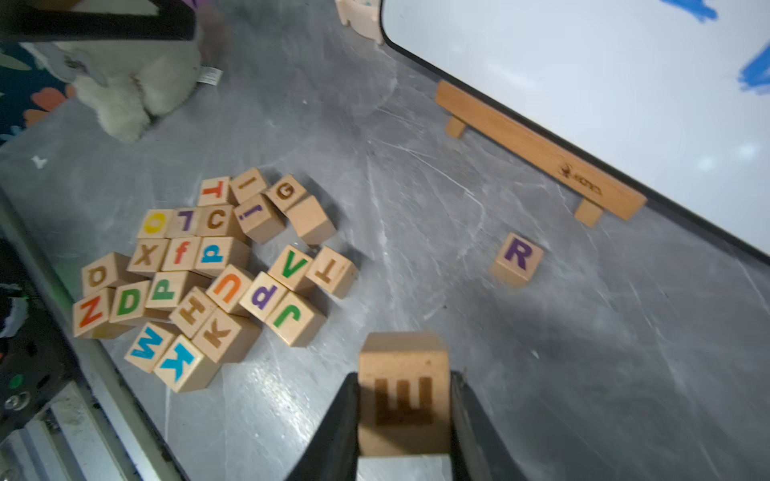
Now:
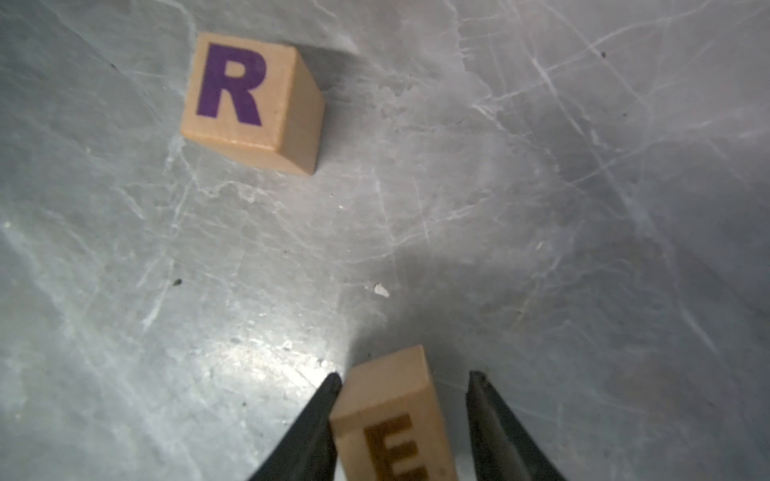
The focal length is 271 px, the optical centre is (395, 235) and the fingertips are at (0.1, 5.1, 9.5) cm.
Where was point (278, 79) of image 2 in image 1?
[535, 257]
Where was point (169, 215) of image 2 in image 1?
[450, 278]
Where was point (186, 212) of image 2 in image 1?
[458, 280]
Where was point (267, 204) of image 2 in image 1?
[493, 292]
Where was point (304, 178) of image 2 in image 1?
[513, 290]
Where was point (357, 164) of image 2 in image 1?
[538, 293]
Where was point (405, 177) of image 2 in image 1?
[559, 308]
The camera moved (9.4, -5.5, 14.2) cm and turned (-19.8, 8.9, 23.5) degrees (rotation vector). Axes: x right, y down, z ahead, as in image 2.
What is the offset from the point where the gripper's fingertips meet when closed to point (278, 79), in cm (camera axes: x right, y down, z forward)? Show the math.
Match in image 1: (535, 257)
Lens distortion: small
Corrected for the turn = (535, 257) rotated by (19.8, -8.9, -23.5) degrees = (471, 115)
Parallax in x = 471 − 278 = 193 px
Pixels from centre = 471 − 395 = 76 px
Depth = (focal length × move right − pixels from centre × move ahead) ÷ parallax = (271 × 9.4 − 76 × 14.2) ÷ 193 = (2547.4 − 1079.2) ÷ 193 = 1468.2 ÷ 193 = 7.6 cm
Right of the camera ≈ -3.3 cm
Down from the camera ≈ -4.1 cm
From the fingertips = (right, down, depth) − fingertips = (-3.3, -4.1, 7.6) − (0.1, 5.1, 9.5) = (-3.4, -9.2, -1.9) cm
Between the fingers? no
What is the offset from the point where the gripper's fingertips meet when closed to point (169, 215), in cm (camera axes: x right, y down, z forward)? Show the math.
Match in image 1: (450, 278)
Lens distortion: small
Corrected for the turn = (450, 278) rotated by (19.8, -8.9, -23.5) degrees = (402, 169)
Parallax in x = 402 − 169 = 233 px
Pixels from centre = 402 − 395 = 7 px
Depth = (focal length × move right − pixels from centre × move ahead) ÷ parallax = (271 × 9.4 − 7 × 14.2) ÷ 233 = (2547.4 − 99.4) ÷ 233 = 2448 ÷ 233 = 10.5 cm
Right of the camera = (x − centre x) × depth ÷ focal length = (169 − 395) × 10.5 ÷ 271 = -8.8 cm
Down from the camera = (y − centre y) × depth ÷ focal length = (215 − 235) × 10.5 ÷ 271 = -0.8 cm
From the fingertips = (right, down, depth) − fingertips = (-8.8, -0.8, 10.5) − (0.1, 5.1, 9.5) = (-8.9, -5.9, 1.0) cm
Between the fingers? no
